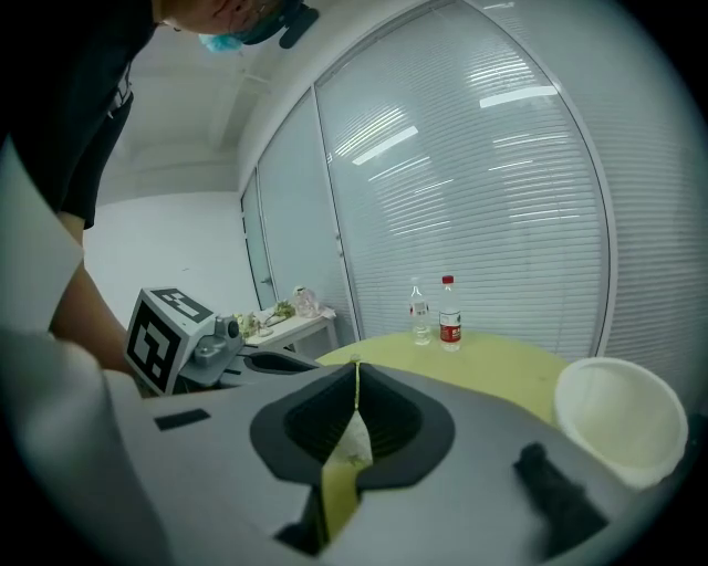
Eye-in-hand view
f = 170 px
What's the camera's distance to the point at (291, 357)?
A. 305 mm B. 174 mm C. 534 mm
B
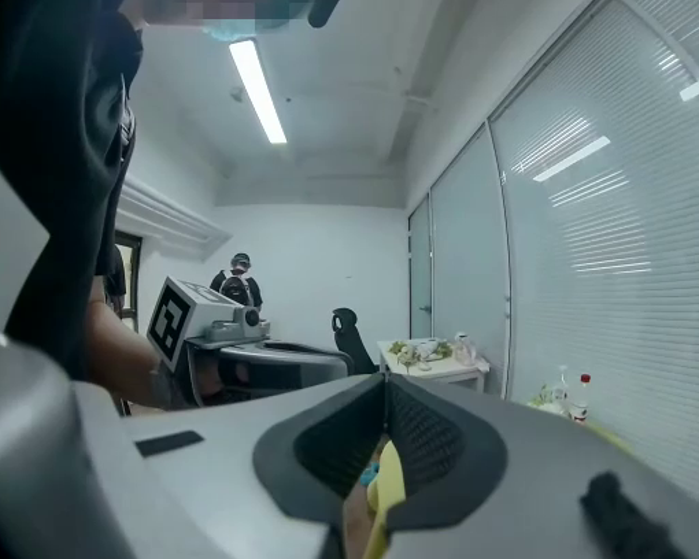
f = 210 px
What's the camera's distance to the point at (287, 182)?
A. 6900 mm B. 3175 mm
B
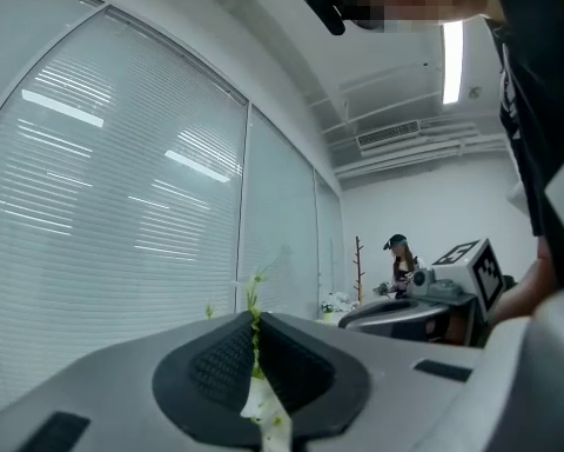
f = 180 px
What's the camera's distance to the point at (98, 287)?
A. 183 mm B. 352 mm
B
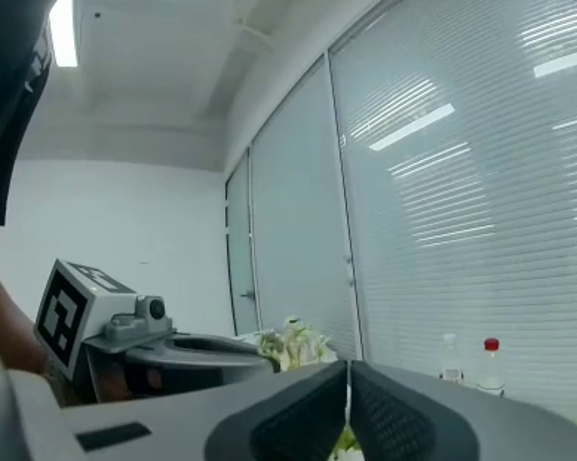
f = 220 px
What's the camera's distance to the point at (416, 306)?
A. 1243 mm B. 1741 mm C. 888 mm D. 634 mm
D
